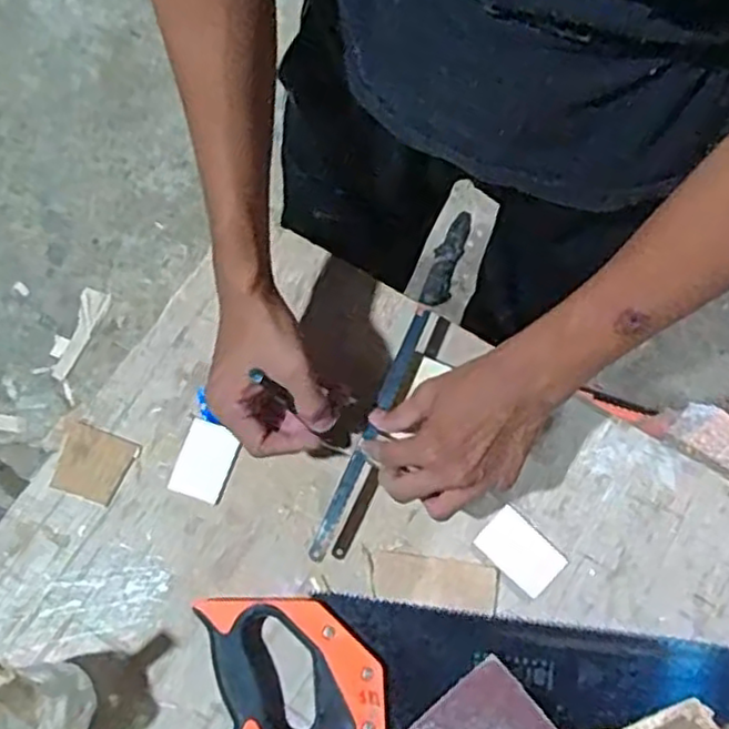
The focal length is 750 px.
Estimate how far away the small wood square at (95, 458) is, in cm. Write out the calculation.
Edges: (60, 447), (126, 474)
Real size ≈ 6.1 cm
Apparent size = √((126 - 60)² + (474 - 447)²) = 71 px
Depth = focal length × real size / apparent size = 750 × 6.1 / 71 = 64.4 cm
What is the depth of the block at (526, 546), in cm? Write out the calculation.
Edges: (488, 522), (552, 582)
Real size ≈ 7.1 cm
Apparent size = √((552 - 488)² + (582 - 522)²) = 88 px
Depth = focal length × real size / apparent size = 750 × 7.1 / 88 = 60.5 cm
